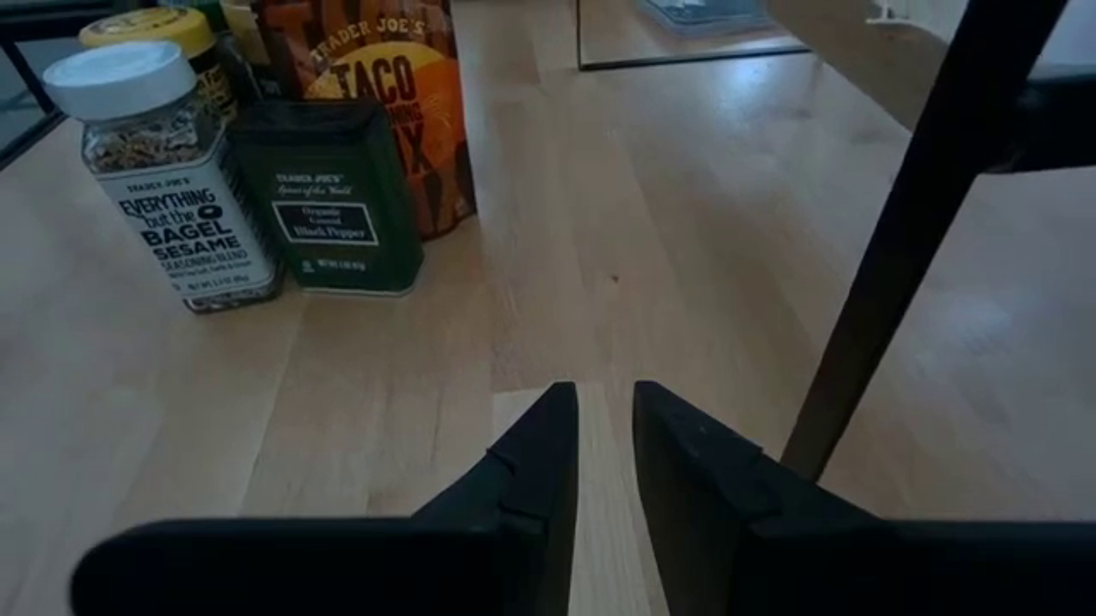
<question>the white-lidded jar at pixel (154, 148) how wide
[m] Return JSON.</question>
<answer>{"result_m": 0.047}</answer>
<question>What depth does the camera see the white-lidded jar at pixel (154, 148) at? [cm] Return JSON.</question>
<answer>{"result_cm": 20.5}</answer>
